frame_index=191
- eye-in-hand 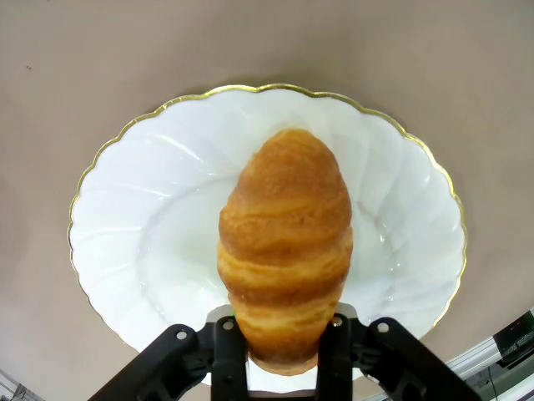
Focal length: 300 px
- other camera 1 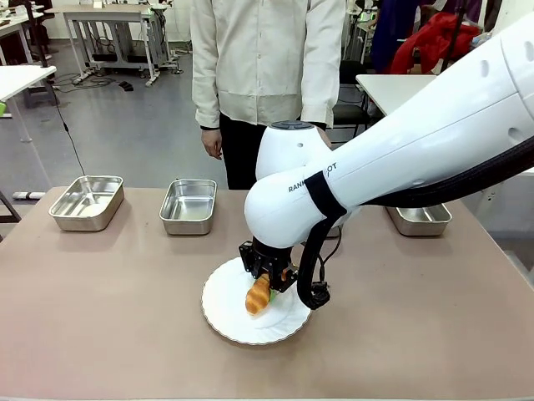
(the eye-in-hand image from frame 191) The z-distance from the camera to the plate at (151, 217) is 13.4 cm.
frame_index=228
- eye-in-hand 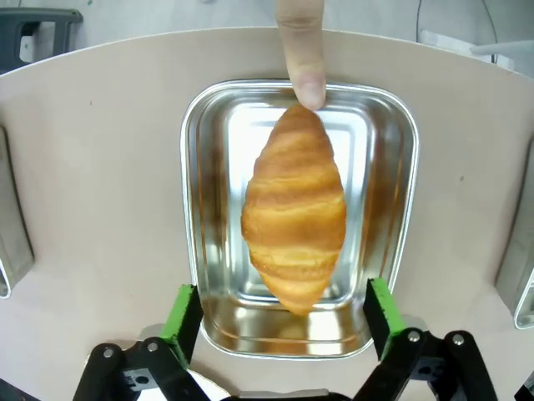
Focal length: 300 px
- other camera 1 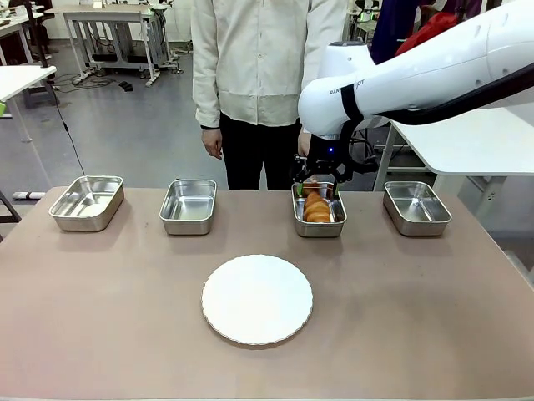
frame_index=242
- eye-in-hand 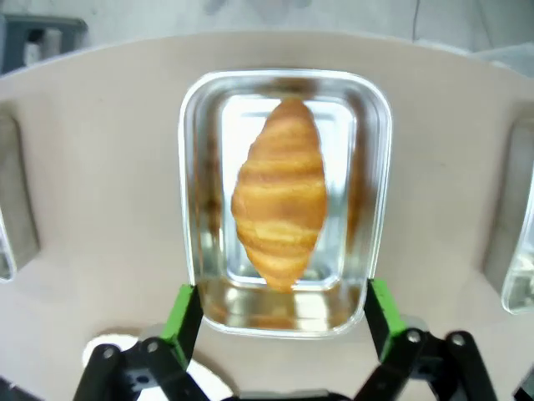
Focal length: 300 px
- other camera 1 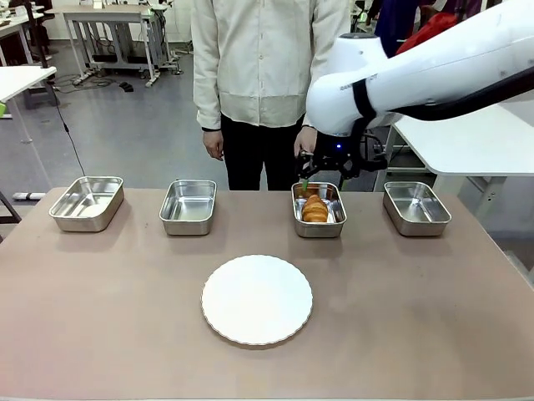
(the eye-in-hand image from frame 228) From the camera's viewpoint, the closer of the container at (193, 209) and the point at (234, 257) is the container at (193, 209).
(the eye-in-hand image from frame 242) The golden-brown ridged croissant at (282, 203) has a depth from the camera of 19.1 cm.
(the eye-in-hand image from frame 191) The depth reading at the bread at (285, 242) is 9.2 cm.
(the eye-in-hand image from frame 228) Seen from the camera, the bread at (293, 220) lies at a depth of 17.5 cm.
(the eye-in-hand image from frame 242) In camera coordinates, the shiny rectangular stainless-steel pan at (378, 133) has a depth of 17.6 cm.
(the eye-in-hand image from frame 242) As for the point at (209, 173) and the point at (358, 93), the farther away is the point at (209, 173).
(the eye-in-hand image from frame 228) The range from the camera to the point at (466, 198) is 20.8 cm.
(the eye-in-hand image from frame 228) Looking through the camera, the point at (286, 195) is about 17.4 cm away.
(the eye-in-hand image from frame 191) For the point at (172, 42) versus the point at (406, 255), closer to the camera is the point at (172, 42).
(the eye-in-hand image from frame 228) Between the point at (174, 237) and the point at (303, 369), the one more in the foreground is the point at (174, 237).
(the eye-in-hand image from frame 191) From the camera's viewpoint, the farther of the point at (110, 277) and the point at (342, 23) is the point at (110, 277).
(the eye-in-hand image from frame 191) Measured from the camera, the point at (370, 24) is 9.6 cm away.
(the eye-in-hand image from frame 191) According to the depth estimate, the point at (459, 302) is 17.5 cm from the camera.
